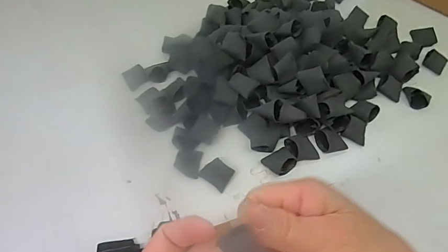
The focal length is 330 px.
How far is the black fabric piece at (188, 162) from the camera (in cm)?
46.0
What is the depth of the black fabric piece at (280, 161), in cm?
45.5
